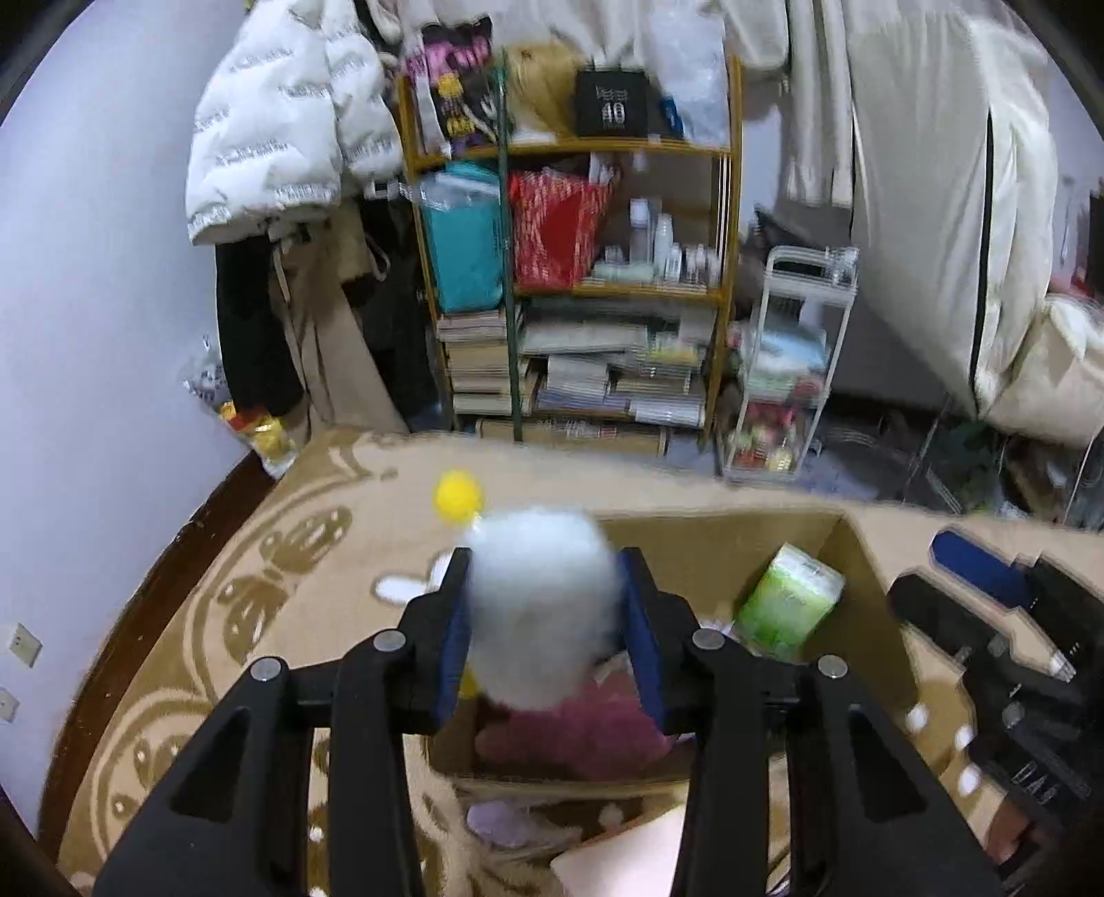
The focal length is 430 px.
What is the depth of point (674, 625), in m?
0.086
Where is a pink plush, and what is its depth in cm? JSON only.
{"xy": [599, 733], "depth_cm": 20.3}
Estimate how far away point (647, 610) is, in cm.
9.1
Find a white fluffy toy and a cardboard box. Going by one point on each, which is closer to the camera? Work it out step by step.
White fluffy toy: at (542, 590), depth: about 9.4 cm
Cardboard box: at (711, 559), depth: about 25.8 cm
Comparison: 9.4 < 25.8
Answer: white fluffy toy
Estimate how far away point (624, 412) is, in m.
1.059
